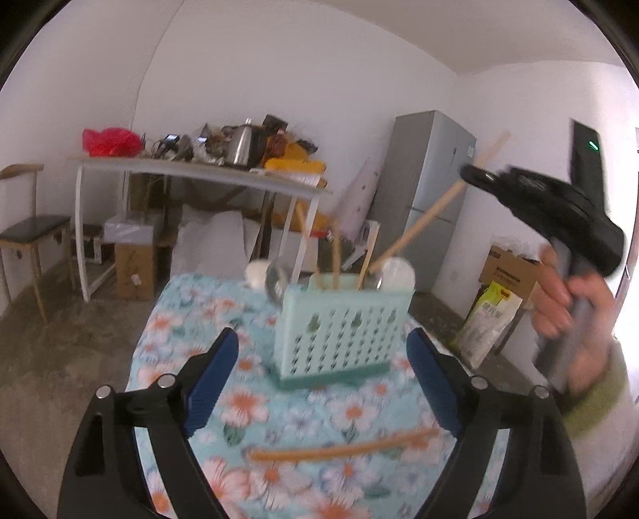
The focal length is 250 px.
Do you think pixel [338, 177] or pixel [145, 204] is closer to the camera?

pixel [145, 204]

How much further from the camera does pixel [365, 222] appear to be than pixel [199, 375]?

2.23 metres

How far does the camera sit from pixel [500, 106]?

1.47 metres

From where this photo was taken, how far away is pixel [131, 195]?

1.26 metres

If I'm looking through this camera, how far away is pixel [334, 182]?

2.21 metres

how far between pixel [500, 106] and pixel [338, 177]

1.86 metres

